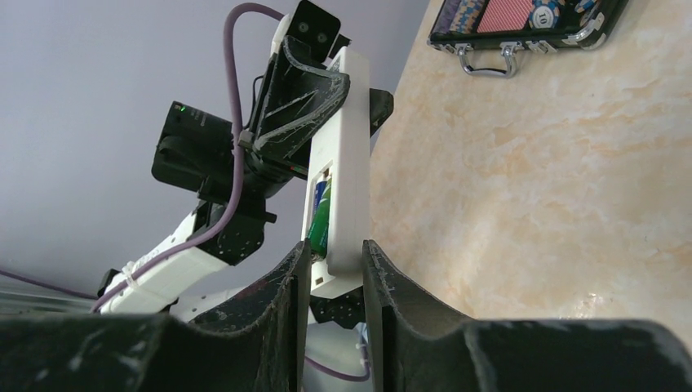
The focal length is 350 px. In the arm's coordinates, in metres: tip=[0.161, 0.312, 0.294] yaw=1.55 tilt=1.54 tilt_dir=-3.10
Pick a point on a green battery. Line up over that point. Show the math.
Green battery: at (318, 221)
Going straight down, the gripper lands at: (661, 336)
Gap right in the image ≈ -0.009 m
Gap up in the image ≈ 0.016 m
Image right, in the arm's axes = (cos(yaw), sin(yaw)) = (cos(1.55), sin(1.55)) = (0.021, 1.000)
Image up, in the arm's axes = (-sin(yaw), cos(yaw)) = (-1.000, 0.021)
Move = gap right · image right + gap up · image up = -0.009 · (0.021, 1.000) + 0.016 · (-1.000, 0.021) = (-0.016, -0.009) m
Goal = tip + move = (0.161, 0.312) + (-0.016, -0.009) = (0.145, 0.303) m
Length of the move = √((-0.016)² + (-0.009)²) = 0.018 m
Already lined up (within 0.02 m)? 0.018 < 0.02, so yes
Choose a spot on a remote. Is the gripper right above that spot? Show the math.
Remote: at (349, 156)
Going straight down, the gripper lands at: (661, 336)
Gap right in the image ≈ 0.006 m (measured parallel to the ground, though from here the point appears left of the landing spot)
Gap up in the image ≈ 0.048 m
Image right, in the arm's axes = (cos(yaw), sin(yaw)) = (cos(1.55), sin(1.55)) = (0.021, 1.000)
Image up, in the arm's axes = (-sin(yaw), cos(yaw)) = (-1.000, 0.021)
Move = gap right · image right + gap up · image up = 0.006 · (0.021, 1.000) + 0.048 · (-1.000, 0.021) = (-0.048, 0.007) m
Goal = tip + move = (0.161, 0.312) + (-0.048, 0.007) = (0.113, 0.319) m
Length of the move = √((-0.048)² + 0.007²) = 0.049 m
Lined up (within 0.02 m)? 0.049 ≥ 0.02, so no
